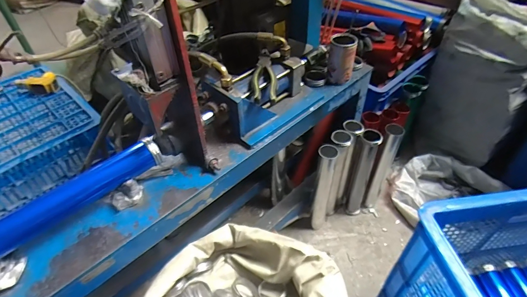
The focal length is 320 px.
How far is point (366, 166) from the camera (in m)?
1.022
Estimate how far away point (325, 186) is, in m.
0.983
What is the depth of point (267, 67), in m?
0.691
